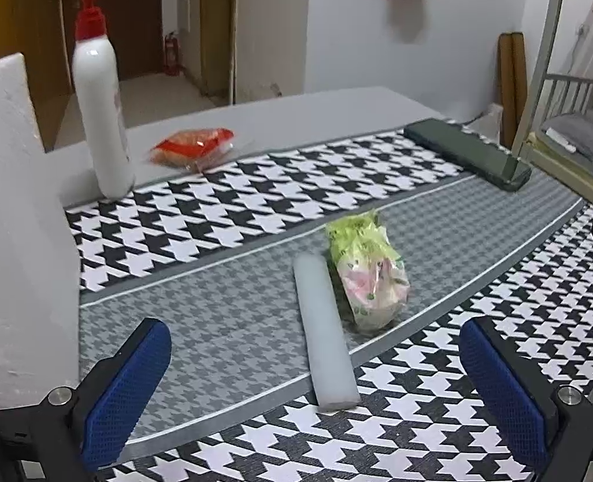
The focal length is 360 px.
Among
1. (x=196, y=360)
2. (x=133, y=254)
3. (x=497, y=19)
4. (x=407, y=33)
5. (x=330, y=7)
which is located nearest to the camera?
(x=196, y=360)

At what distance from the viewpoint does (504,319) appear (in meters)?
0.21

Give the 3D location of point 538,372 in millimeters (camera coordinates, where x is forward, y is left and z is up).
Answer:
(73, -62, -36)

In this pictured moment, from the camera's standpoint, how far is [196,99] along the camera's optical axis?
2.62m

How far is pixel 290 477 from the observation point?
14.3 centimetres

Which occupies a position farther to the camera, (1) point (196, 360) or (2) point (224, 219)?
(2) point (224, 219)

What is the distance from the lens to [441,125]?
0.43m

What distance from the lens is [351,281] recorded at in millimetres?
206

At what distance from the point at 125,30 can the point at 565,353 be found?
12.759 ft

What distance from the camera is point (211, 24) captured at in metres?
2.27

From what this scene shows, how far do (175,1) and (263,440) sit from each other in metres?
3.87

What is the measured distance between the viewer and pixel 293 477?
14.3 cm

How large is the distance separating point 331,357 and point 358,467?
6.2cm

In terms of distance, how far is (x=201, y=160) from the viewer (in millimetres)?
332

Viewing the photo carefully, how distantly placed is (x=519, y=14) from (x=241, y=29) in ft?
5.75

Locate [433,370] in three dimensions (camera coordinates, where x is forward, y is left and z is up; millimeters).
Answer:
(187, -78, -76)

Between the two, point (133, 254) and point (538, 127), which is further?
point (538, 127)
